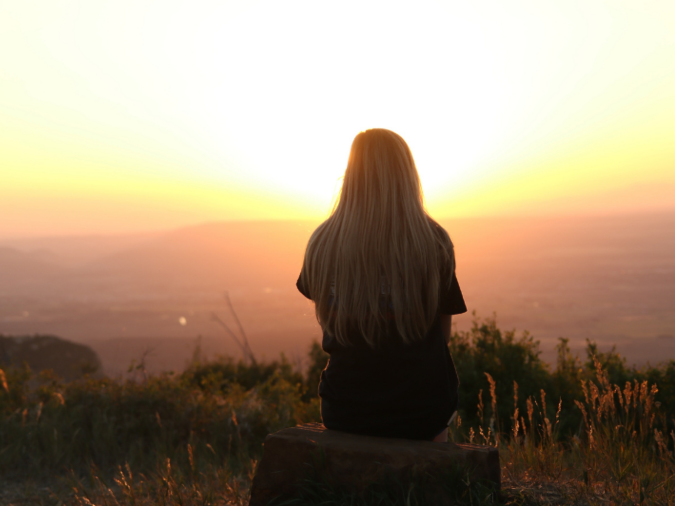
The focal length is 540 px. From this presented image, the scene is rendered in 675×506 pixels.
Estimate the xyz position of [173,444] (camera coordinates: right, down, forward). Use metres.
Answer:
(-1.87, 2.18, 6.00)

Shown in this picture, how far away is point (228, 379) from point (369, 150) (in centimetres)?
734

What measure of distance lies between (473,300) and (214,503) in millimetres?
47439

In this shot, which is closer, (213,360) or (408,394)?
(408,394)

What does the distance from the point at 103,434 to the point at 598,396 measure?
482 centimetres

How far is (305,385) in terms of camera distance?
8.73 meters

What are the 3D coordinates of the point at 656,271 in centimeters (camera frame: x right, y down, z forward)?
(3522, 204, 6289)

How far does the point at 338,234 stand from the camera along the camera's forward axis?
2.88 m

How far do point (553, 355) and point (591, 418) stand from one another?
2206cm

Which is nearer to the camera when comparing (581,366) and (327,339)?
(327,339)

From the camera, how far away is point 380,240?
2759 millimetres

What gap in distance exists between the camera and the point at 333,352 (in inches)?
114

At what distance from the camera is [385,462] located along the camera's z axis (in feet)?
8.68

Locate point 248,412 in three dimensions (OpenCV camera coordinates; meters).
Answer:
(-1.06, 1.88, 6.26)

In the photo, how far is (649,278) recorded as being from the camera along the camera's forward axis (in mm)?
59671

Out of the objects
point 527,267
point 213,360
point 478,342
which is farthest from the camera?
point 527,267

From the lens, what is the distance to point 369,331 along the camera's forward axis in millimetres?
2713

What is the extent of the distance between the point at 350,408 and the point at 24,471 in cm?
415

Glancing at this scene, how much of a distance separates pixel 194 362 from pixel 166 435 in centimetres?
390

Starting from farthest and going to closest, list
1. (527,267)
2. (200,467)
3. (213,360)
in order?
(527,267)
(213,360)
(200,467)

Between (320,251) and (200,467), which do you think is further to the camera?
(200,467)

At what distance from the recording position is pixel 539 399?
6225 mm

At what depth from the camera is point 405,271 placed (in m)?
2.72
